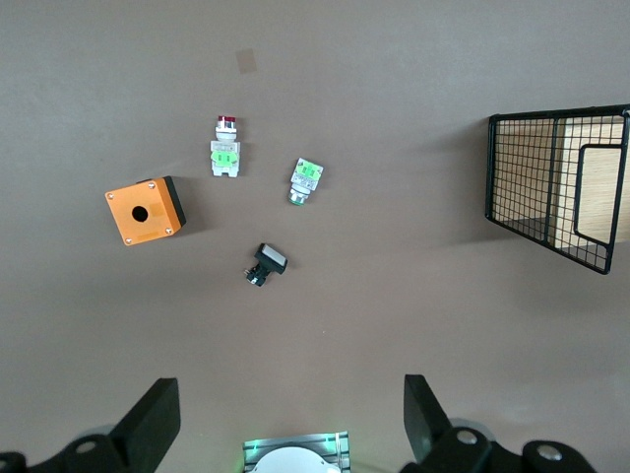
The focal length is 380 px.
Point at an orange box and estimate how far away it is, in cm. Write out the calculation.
Location: (148, 211)
Endpoints: (115, 221), (178, 202)
Size in the image = √((178 - 115)² + (221 - 202)²) = 66 px
Actual size ≈ 8.7 cm
Distance from the camera = focal length × actual size / size in the image = 380 × 8.7 / 66 = 50.1 cm
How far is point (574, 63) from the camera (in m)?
0.55
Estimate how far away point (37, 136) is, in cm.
54.0
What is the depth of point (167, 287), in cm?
61.2
